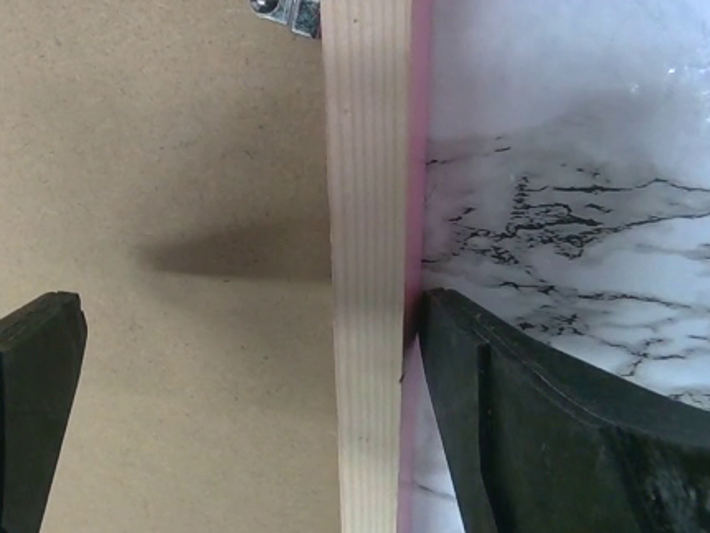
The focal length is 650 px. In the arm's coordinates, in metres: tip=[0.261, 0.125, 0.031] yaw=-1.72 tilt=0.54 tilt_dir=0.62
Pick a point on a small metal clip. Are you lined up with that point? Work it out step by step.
Small metal clip: pixel (281, 2)
Going straight down, the gripper lands at: (274, 273)
Gap right in the picture ≈ 0.002 m
Gap up in the picture ≈ 0.065 m
Picture right, in the arm's axes = (cos(yaw), sin(yaw)) = (cos(-1.72), sin(-1.72)) = (-0.149, -0.989)
Picture up, in the arm's axes = (-sin(yaw), cos(yaw)) = (0.989, -0.149)
Move = gap right × picture right + gap up × picture up = 0.002 × (-0.149, -0.989) + 0.065 × (0.989, -0.149) = (0.064, -0.012) m
Goal = tip + move = (0.261, 0.125) + (0.064, -0.012) = (0.325, 0.113) m
Distance to move = √(0.064² + (-0.012)²) = 0.065 m
Lined up (within 0.02 m)? 0.065 ≥ 0.02, so no
